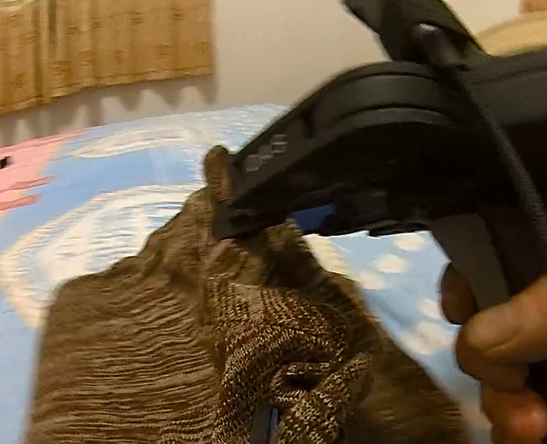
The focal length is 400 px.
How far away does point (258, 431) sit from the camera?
0.295 ft

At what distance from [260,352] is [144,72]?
2127mm

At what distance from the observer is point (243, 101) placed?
2234mm

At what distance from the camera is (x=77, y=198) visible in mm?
569

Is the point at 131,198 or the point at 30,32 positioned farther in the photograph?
the point at 30,32

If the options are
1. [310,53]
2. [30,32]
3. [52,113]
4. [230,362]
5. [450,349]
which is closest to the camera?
[230,362]

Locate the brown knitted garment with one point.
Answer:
(133, 360)

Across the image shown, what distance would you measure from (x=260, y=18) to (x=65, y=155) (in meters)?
1.591

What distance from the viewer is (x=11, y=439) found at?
7.31 inches

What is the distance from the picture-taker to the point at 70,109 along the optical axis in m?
1.924

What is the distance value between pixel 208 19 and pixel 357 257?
1.972 meters

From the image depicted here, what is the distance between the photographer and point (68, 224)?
0.475 metres

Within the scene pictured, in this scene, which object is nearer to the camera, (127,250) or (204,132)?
(127,250)

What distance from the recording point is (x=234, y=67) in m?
2.135

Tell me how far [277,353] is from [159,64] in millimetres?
2136

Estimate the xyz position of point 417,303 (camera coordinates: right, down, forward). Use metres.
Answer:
(0.120, 0.065, 0.315)

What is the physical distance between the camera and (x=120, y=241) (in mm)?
420

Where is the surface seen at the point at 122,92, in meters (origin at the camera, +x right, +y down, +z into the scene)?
(-0.800, -0.735, 1.994)
